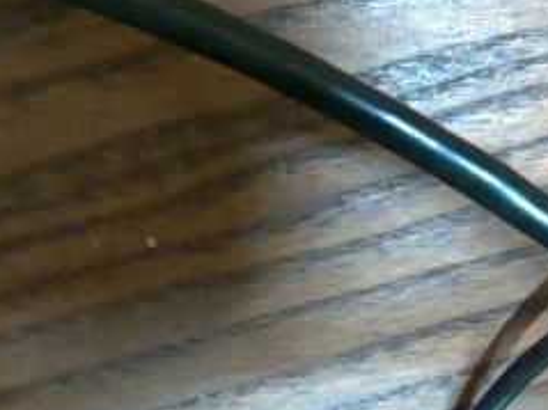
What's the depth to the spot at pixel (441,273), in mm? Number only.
97
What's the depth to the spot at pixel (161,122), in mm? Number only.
91
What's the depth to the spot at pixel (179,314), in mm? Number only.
96
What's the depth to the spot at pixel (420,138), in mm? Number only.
91
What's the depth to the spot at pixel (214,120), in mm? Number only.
91
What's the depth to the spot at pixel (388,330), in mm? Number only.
98
